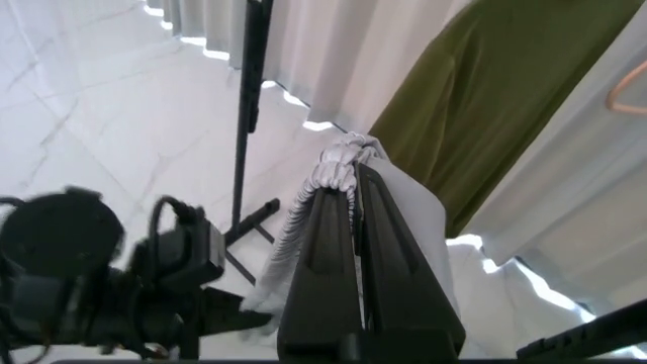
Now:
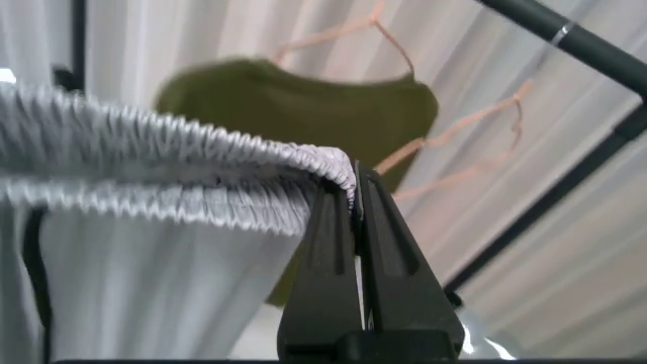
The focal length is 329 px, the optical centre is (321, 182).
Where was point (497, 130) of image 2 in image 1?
out of view
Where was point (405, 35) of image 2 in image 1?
out of view
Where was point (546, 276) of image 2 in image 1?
out of view
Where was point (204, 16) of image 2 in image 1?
out of view
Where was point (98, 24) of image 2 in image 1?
out of view
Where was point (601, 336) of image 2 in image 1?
out of view
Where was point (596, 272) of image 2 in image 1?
out of view
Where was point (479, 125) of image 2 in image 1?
out of view
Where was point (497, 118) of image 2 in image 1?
out of view
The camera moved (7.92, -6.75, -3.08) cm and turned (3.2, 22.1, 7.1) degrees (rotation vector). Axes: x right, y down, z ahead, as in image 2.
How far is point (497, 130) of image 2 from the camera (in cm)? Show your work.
Same point in image 1: out of view, so can't triangulate
Depth by eye ~ 105.5 cm
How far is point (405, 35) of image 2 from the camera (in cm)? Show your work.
Same point in image 1: out of view, so can't triangulate
Depth by eye ~ 98.5 cm
